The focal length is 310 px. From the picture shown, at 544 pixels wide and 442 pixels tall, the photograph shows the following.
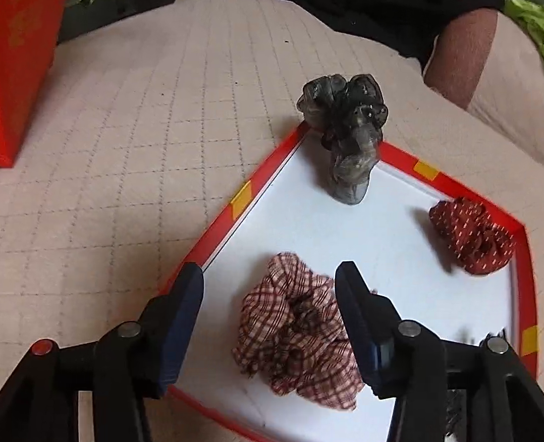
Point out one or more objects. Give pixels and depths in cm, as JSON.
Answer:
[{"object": "plaid scrunchie", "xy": [298, 330], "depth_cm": 15.2}]

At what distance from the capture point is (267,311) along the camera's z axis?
15.2 cm

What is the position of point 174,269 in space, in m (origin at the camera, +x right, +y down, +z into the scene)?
(-0.064, 0.033, 0.196)

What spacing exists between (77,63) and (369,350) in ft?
1.57

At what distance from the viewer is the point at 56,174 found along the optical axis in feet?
0.73

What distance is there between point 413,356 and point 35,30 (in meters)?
0.36

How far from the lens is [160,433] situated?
0.443ft

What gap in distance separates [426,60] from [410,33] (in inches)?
2.68

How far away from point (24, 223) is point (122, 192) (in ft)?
0.29

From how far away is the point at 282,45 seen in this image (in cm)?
44.4

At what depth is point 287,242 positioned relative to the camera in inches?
8.66

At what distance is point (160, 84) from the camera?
331mm

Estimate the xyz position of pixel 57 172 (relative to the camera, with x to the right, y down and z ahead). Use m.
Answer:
(-0.189, -0.038, 0.223)

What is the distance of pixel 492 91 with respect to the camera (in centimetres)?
43.9

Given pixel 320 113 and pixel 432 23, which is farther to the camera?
pixel 432 23

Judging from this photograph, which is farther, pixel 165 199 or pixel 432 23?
pixel 432 23

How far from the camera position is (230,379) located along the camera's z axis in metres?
0.16

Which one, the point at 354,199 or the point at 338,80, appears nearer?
the point at 338,80
